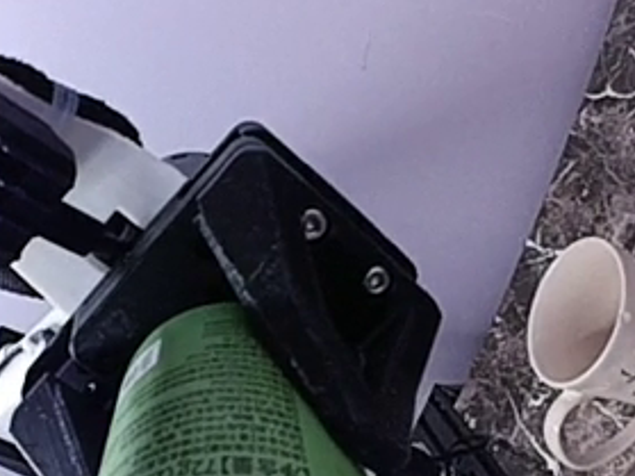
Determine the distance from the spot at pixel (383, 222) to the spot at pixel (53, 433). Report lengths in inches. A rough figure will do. 25 in
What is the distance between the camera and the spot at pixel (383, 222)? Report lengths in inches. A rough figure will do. 31 in
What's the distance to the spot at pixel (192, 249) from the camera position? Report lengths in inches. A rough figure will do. 7 in
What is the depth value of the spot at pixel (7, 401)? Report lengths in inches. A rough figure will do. 20 in
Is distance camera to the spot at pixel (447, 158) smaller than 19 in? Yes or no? no
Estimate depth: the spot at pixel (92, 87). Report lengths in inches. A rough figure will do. 28 in
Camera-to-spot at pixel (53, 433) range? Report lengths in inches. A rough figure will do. 7 in
